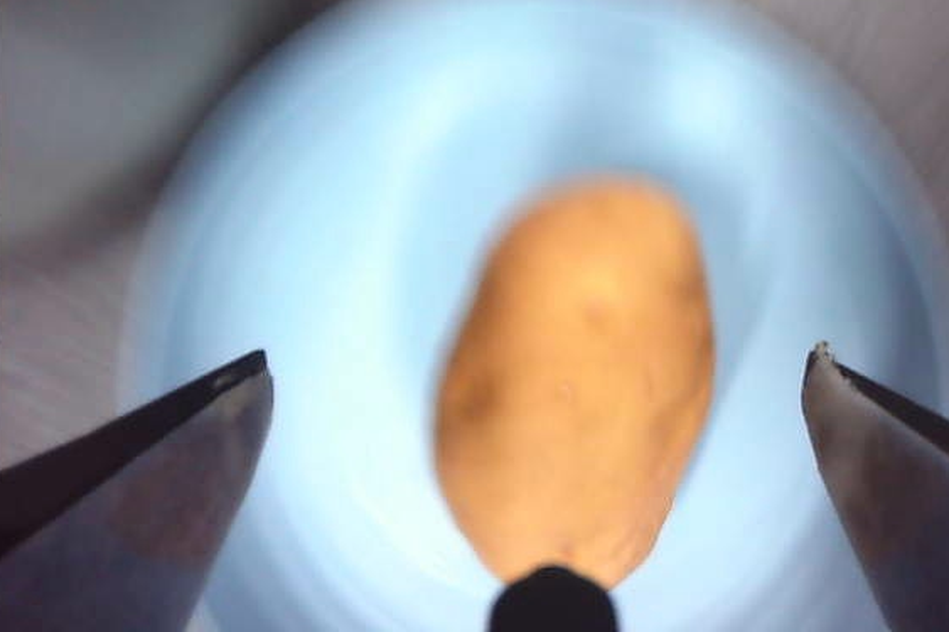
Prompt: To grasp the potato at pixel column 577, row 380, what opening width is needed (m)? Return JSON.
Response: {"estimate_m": 0.060}

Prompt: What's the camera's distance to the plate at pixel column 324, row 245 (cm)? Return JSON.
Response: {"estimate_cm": 22.0}

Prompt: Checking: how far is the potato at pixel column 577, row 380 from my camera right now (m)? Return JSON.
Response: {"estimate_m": 0.157}

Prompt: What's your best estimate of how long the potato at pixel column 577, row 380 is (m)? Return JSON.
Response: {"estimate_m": 0.095}

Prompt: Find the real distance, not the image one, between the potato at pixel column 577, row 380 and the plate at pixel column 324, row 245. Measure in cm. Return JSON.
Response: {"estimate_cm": 9.8}

